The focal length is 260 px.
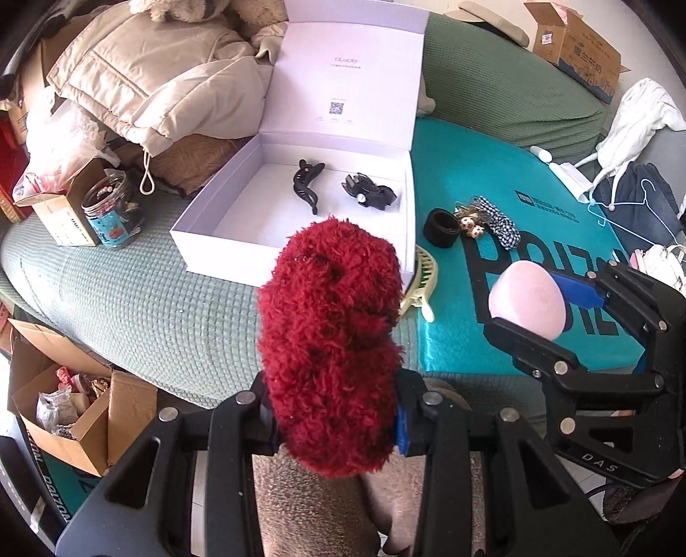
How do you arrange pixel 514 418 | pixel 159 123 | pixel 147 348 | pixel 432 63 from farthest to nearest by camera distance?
1. pixel 432 63
2. pixel 147 348
3. pixel 159 123
4. pixel 514 418

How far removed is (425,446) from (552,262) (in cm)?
39.5

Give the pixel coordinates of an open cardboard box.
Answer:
[73, 411]

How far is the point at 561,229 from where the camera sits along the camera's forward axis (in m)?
0.36

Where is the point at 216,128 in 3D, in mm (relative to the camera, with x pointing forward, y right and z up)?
(289, -166, 200)

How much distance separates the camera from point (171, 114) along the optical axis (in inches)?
8.19

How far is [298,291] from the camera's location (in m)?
0.10

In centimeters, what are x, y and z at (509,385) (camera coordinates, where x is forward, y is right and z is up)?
(21.4, 17.7, -11.3)

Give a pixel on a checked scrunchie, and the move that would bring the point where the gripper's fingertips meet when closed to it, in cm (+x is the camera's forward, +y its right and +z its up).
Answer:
[500,223], offset (18.3, 22.4, 10.9)

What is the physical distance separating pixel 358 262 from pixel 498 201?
0.40 meters

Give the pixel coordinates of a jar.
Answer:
(114,214)

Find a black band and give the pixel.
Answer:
(442, 227)

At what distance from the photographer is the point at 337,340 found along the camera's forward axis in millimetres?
84

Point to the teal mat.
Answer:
(480, 180)

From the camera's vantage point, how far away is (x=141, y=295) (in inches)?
9.28

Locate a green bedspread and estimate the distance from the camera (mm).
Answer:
(129, 309), 229 mm

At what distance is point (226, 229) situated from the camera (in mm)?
294

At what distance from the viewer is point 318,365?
7.8 cm

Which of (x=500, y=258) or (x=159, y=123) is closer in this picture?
(x=159, y=123)

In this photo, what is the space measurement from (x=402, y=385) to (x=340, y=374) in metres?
0.03

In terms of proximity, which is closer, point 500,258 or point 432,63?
point 500,258

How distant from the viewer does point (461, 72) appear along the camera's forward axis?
51.0 cm

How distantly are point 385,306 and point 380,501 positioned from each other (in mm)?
157
